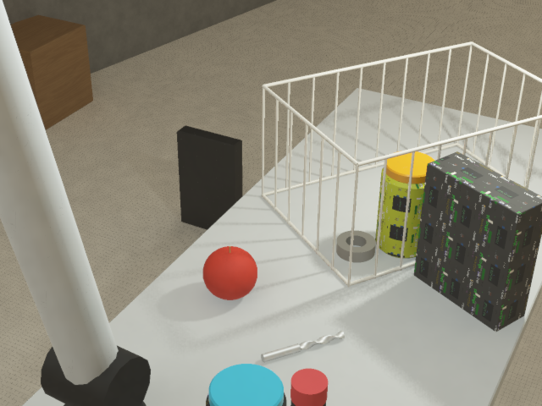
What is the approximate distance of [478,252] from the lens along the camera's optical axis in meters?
1.201

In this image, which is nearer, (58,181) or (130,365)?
(58,181)

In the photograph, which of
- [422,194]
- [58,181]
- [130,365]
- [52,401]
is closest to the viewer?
[58,181]

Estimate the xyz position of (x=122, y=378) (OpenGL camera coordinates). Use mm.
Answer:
(-162, -192, -961)

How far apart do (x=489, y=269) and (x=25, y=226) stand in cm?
65.7

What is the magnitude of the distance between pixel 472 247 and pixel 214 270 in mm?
358

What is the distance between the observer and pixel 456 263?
4.079ft

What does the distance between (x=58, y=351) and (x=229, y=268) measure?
1.163 feet

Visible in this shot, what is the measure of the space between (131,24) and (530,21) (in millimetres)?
2021

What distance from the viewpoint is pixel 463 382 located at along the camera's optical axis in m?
1.138

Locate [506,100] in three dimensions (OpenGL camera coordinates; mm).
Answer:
(989, 432, -3688)

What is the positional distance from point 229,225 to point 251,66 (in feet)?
8.522

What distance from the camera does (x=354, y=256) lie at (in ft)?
4.439

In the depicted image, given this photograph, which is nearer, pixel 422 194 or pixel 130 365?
pixel 130 365

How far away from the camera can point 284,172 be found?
159.2 cm

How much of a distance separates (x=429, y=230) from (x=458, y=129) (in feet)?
1.482

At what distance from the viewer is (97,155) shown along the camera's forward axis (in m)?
3.249

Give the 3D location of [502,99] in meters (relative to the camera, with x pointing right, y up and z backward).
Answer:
(0.973, 0.436, -3.694)

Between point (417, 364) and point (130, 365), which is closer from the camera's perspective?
point (130, 365)

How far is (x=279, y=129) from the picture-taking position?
3.437 m

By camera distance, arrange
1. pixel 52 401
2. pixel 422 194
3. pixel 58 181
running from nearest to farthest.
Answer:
pixel 58 181 < pixel 52 401 < pixel 422 194

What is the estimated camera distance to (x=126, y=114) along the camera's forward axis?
139.15 inches

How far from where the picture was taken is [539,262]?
4.476 ft
